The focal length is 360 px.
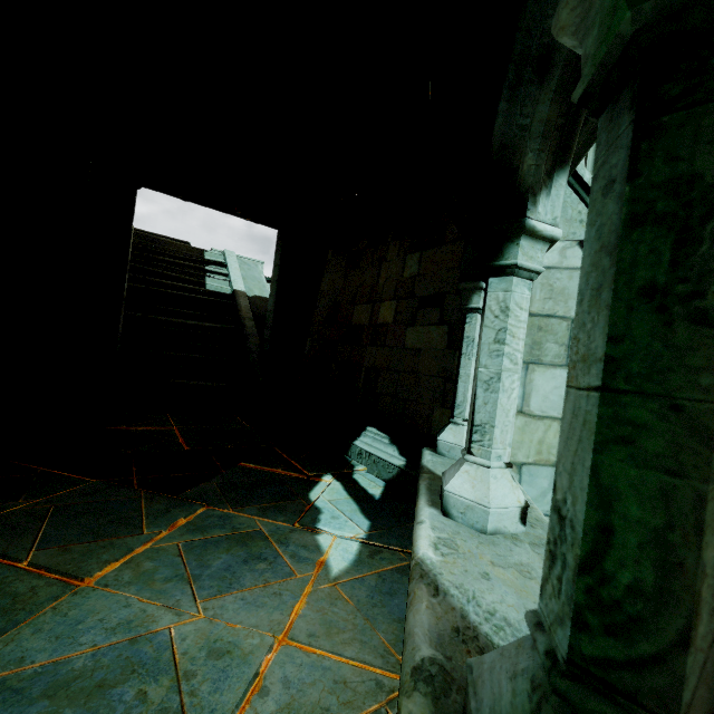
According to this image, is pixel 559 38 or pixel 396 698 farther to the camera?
pixel 396 698

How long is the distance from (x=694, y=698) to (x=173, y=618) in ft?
6.58

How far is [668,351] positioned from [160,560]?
2.66m

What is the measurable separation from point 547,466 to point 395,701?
88.6 inches

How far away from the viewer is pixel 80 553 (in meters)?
2.12

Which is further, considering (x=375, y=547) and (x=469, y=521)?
(x=375, y=547)

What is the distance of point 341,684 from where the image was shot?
1.51 meters

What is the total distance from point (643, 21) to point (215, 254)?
38.0 feet

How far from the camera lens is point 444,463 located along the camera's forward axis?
2.87m

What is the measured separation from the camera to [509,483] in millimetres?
1802

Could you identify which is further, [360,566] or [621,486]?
[360,566]

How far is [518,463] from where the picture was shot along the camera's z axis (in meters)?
3.13

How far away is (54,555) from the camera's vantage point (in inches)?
81.9

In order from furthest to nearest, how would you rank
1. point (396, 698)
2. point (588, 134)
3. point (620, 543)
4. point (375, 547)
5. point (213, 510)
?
point (213, 510)
point (375, 547)
point (588, 134)
point (396, 698)
point (620, 543)

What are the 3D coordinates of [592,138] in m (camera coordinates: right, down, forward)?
(1.52, -1.40, 2.29)

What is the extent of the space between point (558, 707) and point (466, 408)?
265cm

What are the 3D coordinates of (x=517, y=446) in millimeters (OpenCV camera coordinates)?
(1405, 788, 3133)

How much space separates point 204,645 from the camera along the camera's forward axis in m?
1.60

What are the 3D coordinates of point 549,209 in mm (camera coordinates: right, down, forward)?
(978, -751, 1813)

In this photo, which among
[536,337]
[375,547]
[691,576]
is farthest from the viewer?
[536,337]

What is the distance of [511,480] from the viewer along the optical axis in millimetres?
1819

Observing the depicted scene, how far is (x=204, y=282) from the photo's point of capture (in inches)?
367

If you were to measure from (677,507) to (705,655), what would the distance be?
0.20 metres
